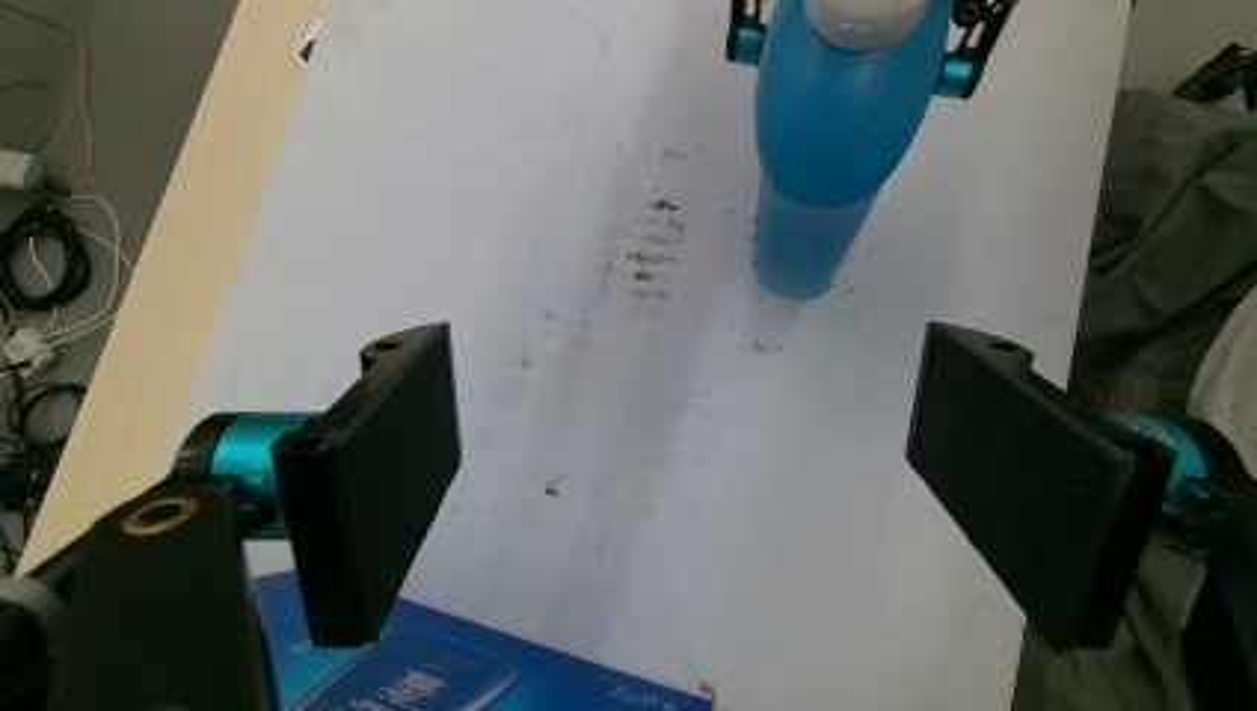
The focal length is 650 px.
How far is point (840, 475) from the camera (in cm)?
35.1
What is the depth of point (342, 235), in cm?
41.2
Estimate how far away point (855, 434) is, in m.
0.35
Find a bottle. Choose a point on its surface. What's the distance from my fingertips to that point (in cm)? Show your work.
Where the fingertips would meet: pixel (686, 366), depth ≈ 11.2 cm
Bottle: pixel (840, 96), depth ≈ 18.1 cm
Ahead = object depth − fingertip depth = 18.1 − 11.2 = 6.9 cm
Right of the fingertips ≈ 5.0 cm
Down from the fingertips ≈ -7.5 cm
Total distance = √(ahead² + right² + down²) = √(6.9² + 5.0² + (-7.5)²) = 11.4 cm
